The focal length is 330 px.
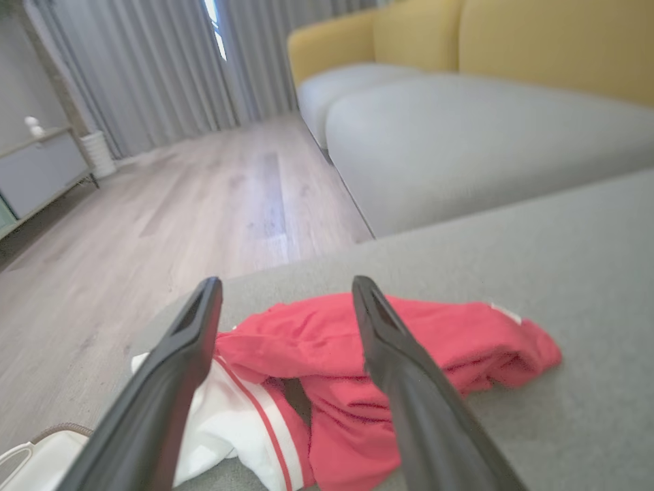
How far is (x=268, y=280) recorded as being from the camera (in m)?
0.418

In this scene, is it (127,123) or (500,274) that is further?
(127,123)

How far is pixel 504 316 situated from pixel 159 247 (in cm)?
143.2

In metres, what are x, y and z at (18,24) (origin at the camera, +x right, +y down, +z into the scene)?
(-2.324, -1.689, 2.212)

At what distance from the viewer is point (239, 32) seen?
10.105 ft

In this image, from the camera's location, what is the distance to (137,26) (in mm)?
2881

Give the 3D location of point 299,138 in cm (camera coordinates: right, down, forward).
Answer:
(-20.1, -77.0, 243.5)

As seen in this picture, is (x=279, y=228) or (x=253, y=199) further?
(x=253, y=199)

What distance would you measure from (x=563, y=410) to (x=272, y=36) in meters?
3.659

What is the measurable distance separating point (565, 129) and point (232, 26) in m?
3.268

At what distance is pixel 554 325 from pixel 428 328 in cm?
11.4

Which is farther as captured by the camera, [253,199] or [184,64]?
[184,64]

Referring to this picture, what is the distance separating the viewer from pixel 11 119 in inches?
82.36

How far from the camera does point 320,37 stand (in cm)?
248.6

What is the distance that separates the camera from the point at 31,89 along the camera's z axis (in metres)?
2.353

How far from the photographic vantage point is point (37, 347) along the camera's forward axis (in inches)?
37.12

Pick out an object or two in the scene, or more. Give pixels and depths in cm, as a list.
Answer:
- garment (442, 334): 21.9 cm

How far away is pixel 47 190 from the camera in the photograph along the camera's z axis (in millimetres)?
1876
